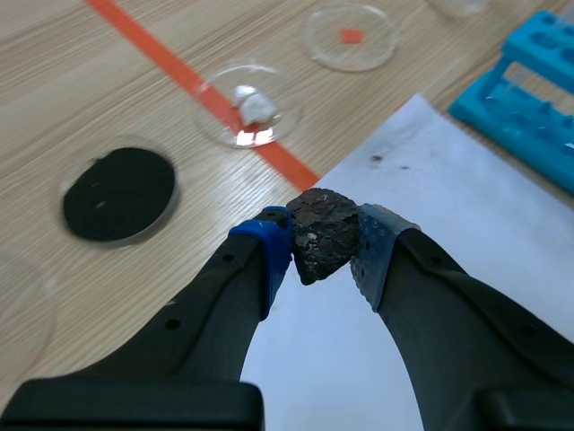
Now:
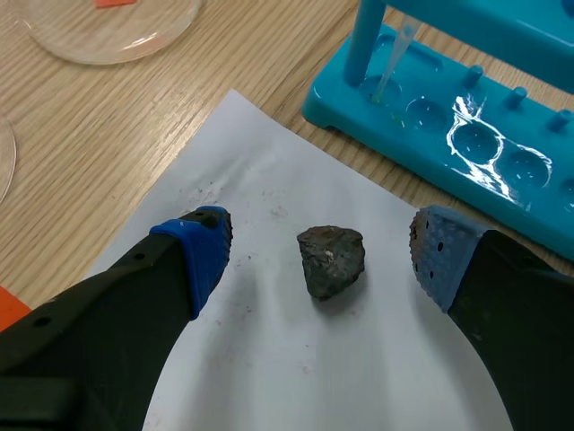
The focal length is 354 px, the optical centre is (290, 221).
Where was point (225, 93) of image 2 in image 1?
[410, 95]
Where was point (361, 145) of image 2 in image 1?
[481, 130]
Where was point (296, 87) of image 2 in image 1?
[445, 99]
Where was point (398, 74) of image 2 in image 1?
[506, 99]
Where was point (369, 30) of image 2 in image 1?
[499, 74]
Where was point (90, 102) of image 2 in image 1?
[337, 87]
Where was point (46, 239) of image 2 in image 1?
[317, 144]
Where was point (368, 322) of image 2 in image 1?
[474, 210]
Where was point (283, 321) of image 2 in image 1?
[432, 200]
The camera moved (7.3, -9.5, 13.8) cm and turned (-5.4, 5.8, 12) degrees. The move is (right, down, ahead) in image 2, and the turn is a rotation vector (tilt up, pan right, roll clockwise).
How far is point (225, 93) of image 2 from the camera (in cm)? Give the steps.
In image 1: (410, 95)
Lens distortion: small
With the camera's turn undone = (410, 95) rotated by (5.4, -5.8, -12) degrees = (343, 41)
Shift in x = 343 - 225 = 118 px
Pixels from centre = 343 - 290 = 53 px
Depth = (focal length * move right - pixels from centre * move ahead) / shift = (354 * 7.3 - 53 * 13.8) / 118 = (2584.2 - 731.4) / 118 = 1852.8 / 118 = 15.7 cm
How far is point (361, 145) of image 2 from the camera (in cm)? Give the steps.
In image 1: (481, 130)
Lens distortion: small
With the camera's turn undone = (481, 130) rotated by (5.4, -5.8, -12) degrees = (417, 65)
Shift in y = 65 - 145 = -80 px
Pixels from centre = 65 - 221 = -156 px
Depth = (focal length * move down - pixels from centre * move ahead) / shift = (354 * (-9.5) - (-156) * 13.8) / (-80) = (-3363 - (-2152.8)) / (-80) = -1210.2 / (-80) = 15.1 cm
